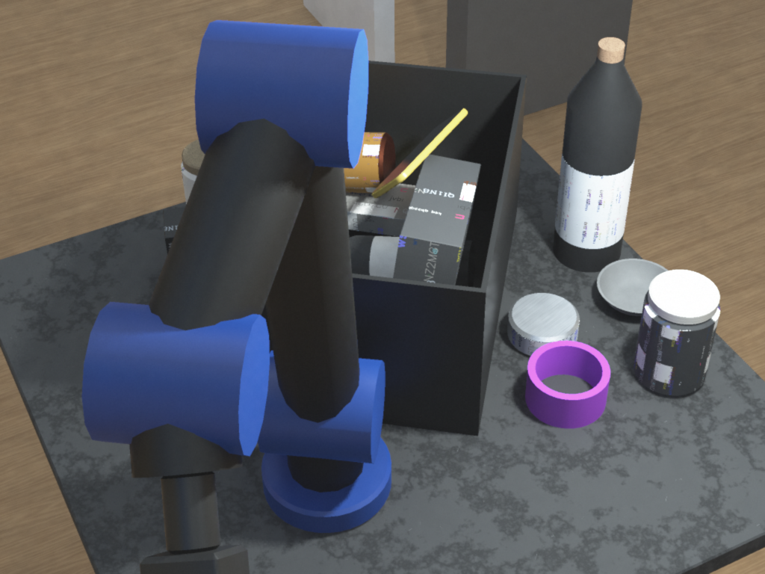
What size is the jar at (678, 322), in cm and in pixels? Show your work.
Physical span: about 14.6 cm
Opposite edges: (667, 394), (687, 271)
Apparent span = sqrt((687 - 667)^2 + (394 - 271)^2) = 125 px
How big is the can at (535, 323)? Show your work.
Physical span: about 8.8 cm
Opposite edges: (507, 332), (576, 310)
Apparent span = sqrt((576 - 507)^2 + (332 - 310)^2) = 72 px
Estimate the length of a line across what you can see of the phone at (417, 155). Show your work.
Physical span: about 15.5 cm
Opposite edges: (376, 198), (463, 108)
Apparent span = sqrt((463 - 376)^2 + (198 - 108)^2) = 125 px
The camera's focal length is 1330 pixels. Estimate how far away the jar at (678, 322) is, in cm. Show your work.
Depth = focal length * physical span / apparent span = 1330 * 14.6 / 125 = 155.3 cm
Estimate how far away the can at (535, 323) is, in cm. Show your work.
Depth = focal length * physical span / apparent span = 1330 * 8.8 / 72 = 162.6 cm
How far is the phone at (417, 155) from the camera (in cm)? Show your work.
Depth = focal length * physical span / apparent span = 1330 * 15.5 / 125 = 164.9 cm
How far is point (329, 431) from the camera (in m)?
1.32
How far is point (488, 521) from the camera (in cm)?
141.3
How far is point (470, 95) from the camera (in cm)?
166.8
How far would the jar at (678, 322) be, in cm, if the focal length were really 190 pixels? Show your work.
Depth = focal length * physical span / apparent span = 190 * 14.6 / 125 = 22.2 cm
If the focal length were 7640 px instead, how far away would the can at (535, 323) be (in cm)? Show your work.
Depth = focal length * physical span / apparent span = 7640 * 8.8 / 72 = 933.8 cm
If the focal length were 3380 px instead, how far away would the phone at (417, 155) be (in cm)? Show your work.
Depth = focal length * physical span / apparent span = 3380 * 15.5 / 125 = 419.1 cm
